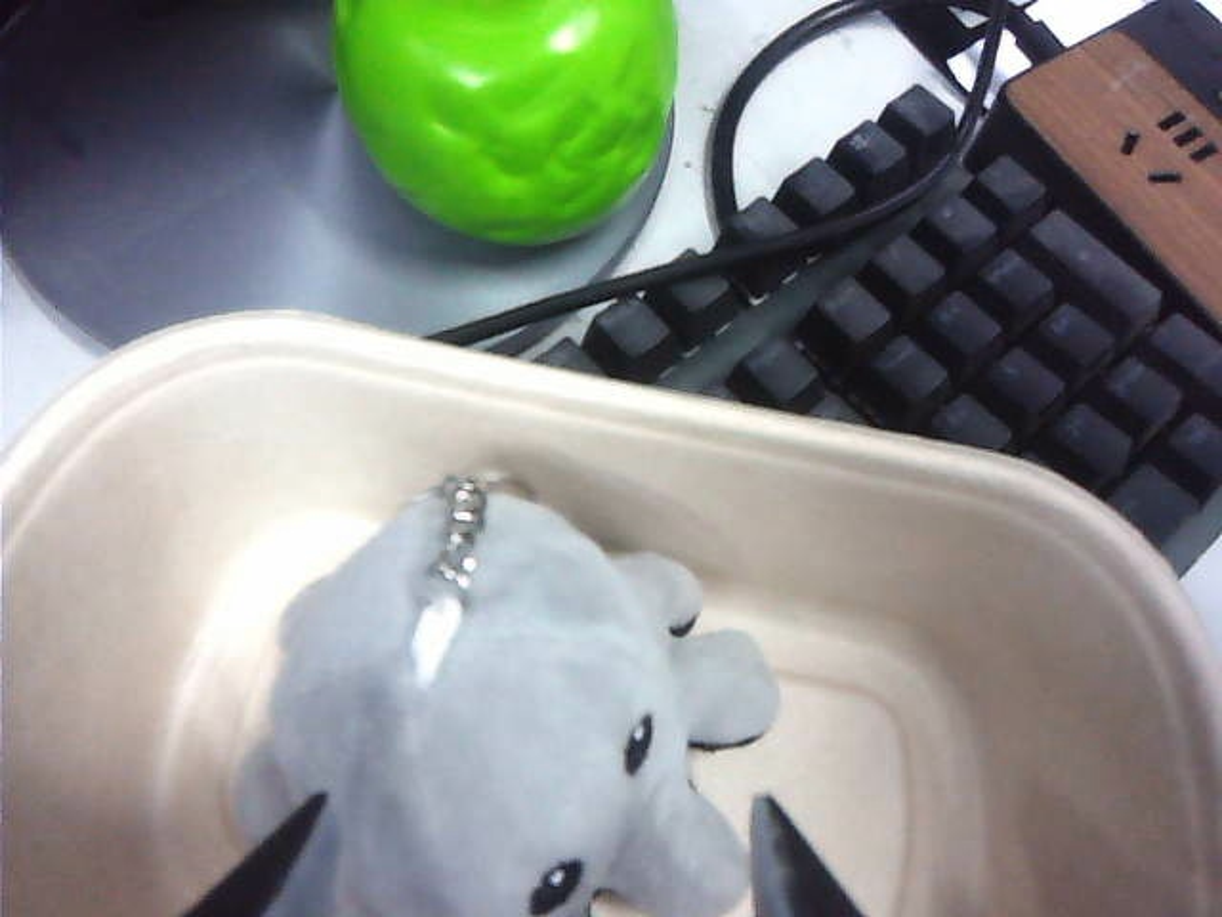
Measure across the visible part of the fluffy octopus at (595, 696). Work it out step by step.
Actual span ≈ 8.4 cm
Endpoints: (270, 696), (778, 696)
Span in the image = 778 - 270 = 508 px
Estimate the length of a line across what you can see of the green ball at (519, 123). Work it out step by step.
Actual span ≈ 7.2 cm
Endpoints: (352, 123), (665, 123)
Span in the image = 665 - 352 = 313 px
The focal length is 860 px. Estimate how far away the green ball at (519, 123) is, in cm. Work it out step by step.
Distance = focal length · actual span / span in the image = 860 · 7.2 / 313 = 19.8 cm
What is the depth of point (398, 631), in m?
0.109
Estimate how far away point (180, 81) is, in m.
0.258
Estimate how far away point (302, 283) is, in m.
0.234
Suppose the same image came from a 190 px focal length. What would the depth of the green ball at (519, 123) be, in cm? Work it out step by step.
Distance = focal length · actual span / span in the image = 190 · 7.2 / 313 = 4.4 cm
